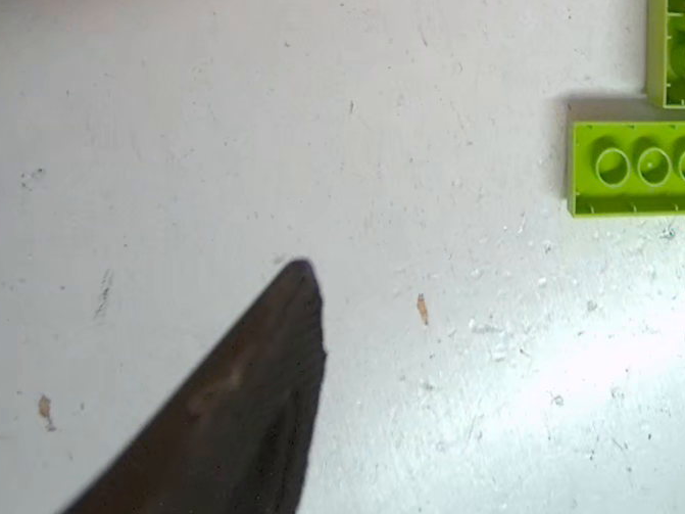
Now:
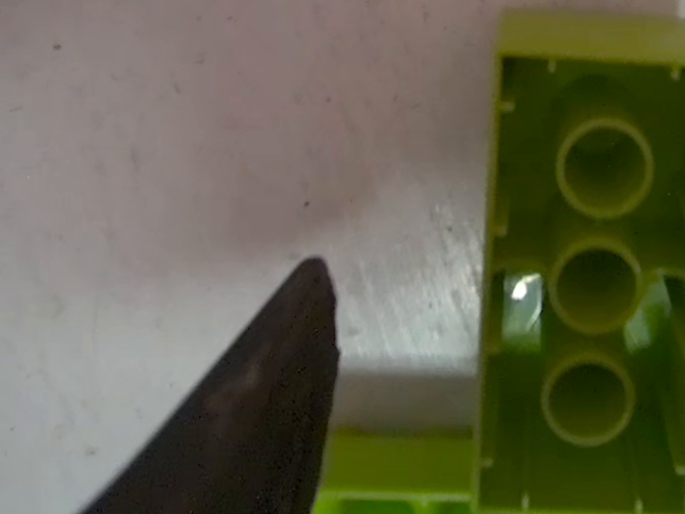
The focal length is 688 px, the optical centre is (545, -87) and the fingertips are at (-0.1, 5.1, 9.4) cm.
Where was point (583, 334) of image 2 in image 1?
out of view
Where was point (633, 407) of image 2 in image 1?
out of view
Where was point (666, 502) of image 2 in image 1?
out of view
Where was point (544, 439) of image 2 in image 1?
[684, 83]
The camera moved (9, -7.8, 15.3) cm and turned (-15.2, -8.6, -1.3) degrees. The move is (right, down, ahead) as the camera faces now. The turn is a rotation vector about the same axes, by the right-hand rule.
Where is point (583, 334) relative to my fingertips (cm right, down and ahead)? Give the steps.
Same point in image 1: out of view, so can't triangulate
Estimated depth ≈ 9.8 cm
Right of the camera ≈ 0.5 cm
Down from the camera ≈ 5.6 cm
From the fingertips = (right, down, depth) − fingertips = (0.5, 5.6, 9.8) − (-0.1, 5.1, 9.4) = (0.6, 0.5, 0.4) cm
Is that point where the fingertips would close? yes
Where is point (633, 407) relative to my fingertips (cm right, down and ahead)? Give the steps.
Same point in image 1: out of view, so can't triangulate
Estimated depth ≈ 10.2 cm
Right of the camera ≈ 1.3 cm
Down from the camera ≈ 6.8 cm
From the fingertips = (right, down, depth) − fingertips = (1.3, 6.8, 10.2) − (-0.1, 5.1, 9.4) = (1.4, 1.7, 0.8) cm
Is that point where the fingertips would close? no
